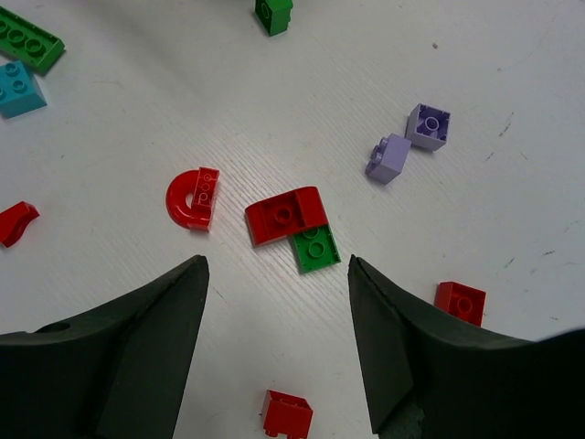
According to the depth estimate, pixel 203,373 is 274 mm from the camera.
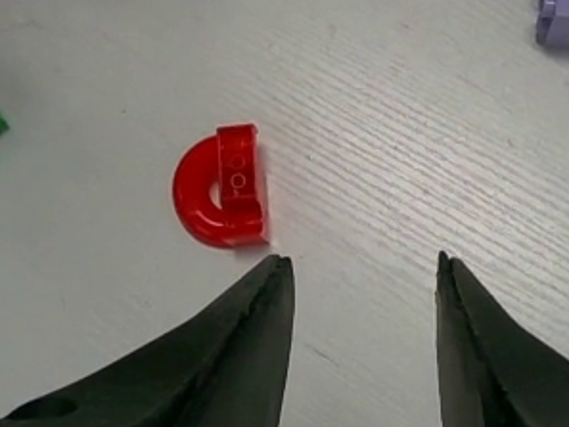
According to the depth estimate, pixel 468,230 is 312 mm from the camera.
